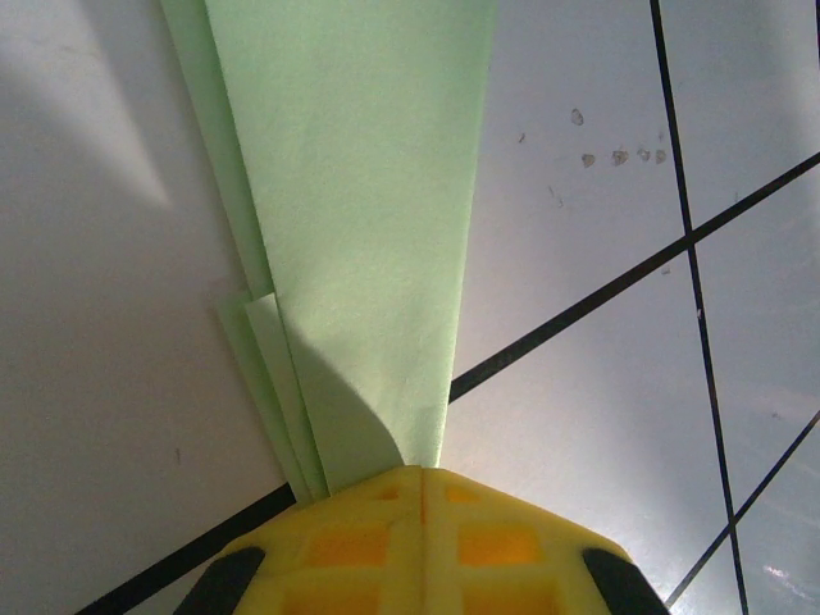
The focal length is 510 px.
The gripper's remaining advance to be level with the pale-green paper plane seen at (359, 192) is 1.7 centimeters.
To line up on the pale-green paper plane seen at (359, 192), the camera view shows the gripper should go up.
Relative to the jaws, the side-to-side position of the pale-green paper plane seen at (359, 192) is 1.0 centimeters left.
